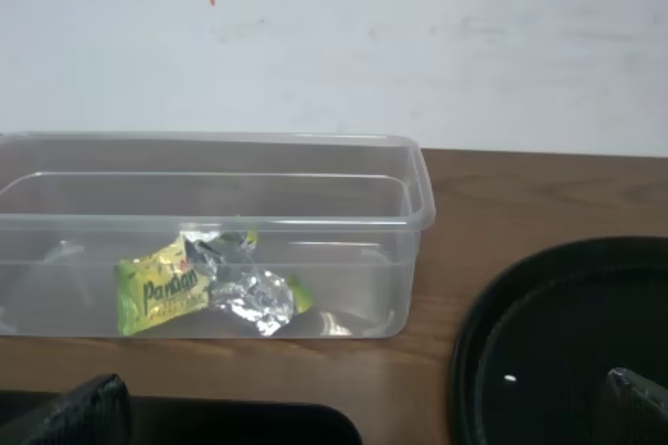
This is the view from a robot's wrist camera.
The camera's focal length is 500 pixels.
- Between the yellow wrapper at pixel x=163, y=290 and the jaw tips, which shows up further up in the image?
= the yellow wrapper at pixel x=163, y=290
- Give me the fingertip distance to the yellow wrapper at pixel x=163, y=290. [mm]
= 241
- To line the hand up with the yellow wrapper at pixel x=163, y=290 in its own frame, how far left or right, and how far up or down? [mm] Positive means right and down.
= -123, 98
